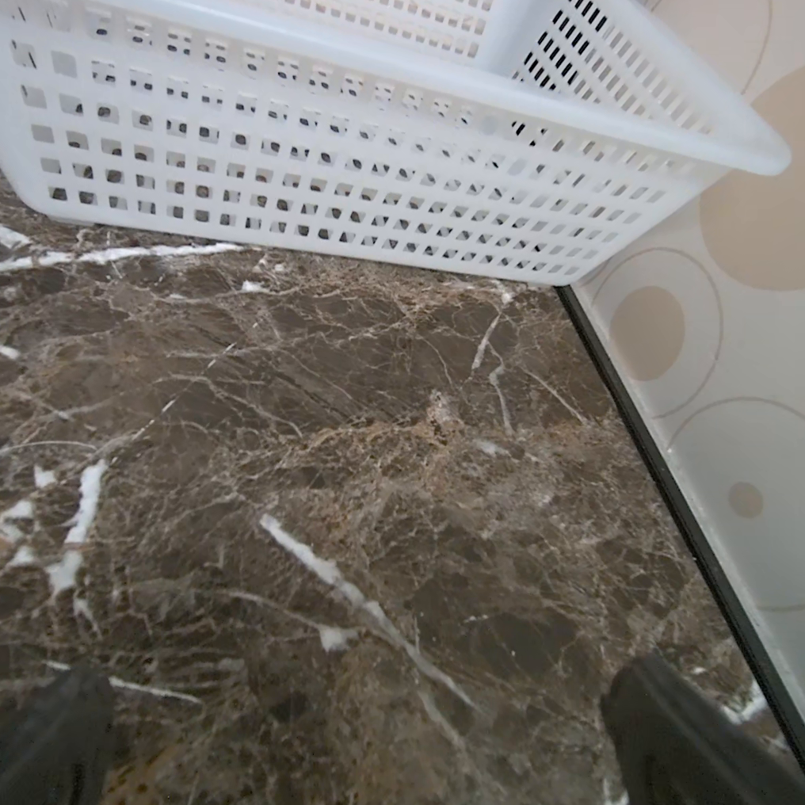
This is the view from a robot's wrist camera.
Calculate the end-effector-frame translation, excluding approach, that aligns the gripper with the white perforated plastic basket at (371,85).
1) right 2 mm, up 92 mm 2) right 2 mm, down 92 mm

1

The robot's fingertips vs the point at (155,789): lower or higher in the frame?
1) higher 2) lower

1

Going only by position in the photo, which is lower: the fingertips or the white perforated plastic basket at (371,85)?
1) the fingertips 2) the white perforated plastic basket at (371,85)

1

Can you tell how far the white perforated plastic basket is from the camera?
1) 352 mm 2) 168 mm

2

